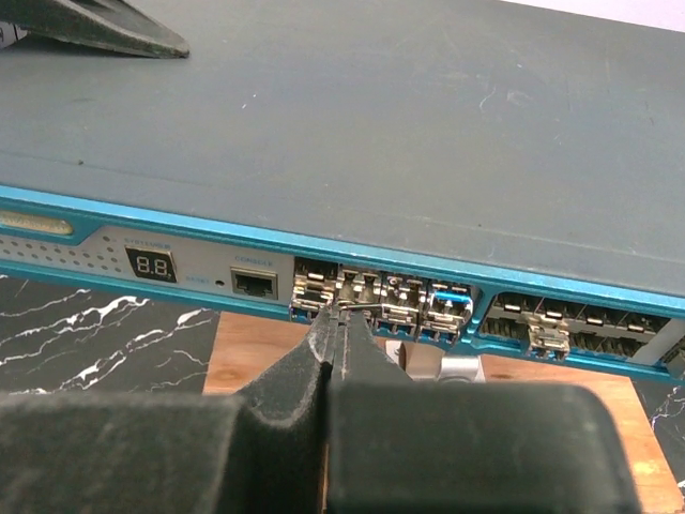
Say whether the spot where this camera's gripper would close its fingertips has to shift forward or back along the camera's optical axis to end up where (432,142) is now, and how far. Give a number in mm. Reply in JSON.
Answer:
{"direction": "forward", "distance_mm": 38}

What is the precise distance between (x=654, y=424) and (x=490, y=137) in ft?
1.424

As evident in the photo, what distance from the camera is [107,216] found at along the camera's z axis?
14.4 centimetres

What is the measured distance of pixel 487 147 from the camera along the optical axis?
18.8cm

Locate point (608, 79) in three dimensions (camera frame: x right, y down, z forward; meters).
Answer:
(0.148, -0.098, 0.250)

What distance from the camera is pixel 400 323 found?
15.2cm

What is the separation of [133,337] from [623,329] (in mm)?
436

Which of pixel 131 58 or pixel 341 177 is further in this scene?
pixel 131 58

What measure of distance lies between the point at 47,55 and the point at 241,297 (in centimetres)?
14.5

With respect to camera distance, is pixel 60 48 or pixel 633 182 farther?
pixel 60 48

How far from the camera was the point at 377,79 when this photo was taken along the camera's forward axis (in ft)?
0.731

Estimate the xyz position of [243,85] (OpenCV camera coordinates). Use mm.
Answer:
(-43, -75, 206)

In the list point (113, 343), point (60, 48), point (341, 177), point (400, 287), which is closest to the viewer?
point (400, 287)

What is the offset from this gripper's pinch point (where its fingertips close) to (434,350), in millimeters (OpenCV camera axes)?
(75, 57, 223)

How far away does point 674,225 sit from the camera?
0.163 m

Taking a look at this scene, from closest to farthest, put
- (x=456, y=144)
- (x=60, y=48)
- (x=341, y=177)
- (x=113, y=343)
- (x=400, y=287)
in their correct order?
(x=400, y=287)
(x=341, y=177)
(x=456, y=144)
(x=60, y=48)
(x=113, y=343)

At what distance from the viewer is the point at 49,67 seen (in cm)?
20.1

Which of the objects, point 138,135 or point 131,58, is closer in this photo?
point 138,135

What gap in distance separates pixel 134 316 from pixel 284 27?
34.1 centimetres

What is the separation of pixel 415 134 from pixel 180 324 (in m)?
0.368

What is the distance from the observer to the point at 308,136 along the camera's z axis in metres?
0.182

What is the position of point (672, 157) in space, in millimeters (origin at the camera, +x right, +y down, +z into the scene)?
(146, -44, 196)

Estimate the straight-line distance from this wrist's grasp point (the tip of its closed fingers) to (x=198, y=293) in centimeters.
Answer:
5.5

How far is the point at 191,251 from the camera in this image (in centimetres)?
15.4

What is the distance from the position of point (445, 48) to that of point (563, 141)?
9.8 centimetres

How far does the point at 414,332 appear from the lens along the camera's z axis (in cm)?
15.8

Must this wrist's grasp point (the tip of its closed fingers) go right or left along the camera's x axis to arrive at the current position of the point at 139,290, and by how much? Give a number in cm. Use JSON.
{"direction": "left", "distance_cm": 7.2}
